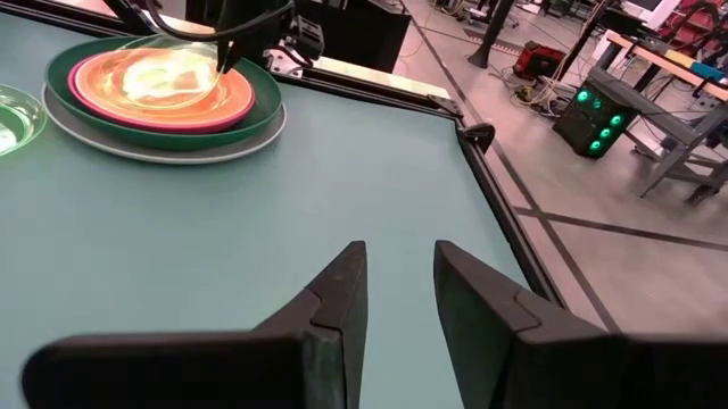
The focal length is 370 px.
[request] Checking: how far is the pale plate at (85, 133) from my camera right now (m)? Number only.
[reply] 0.37
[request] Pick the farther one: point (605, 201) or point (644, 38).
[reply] point (644, 38)
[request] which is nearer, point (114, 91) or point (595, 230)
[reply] point (114, 91)
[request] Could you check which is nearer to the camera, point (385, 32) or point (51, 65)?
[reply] point (51, 65)
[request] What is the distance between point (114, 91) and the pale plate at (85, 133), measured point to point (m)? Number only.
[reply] 0.08
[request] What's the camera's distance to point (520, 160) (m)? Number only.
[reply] 2.82
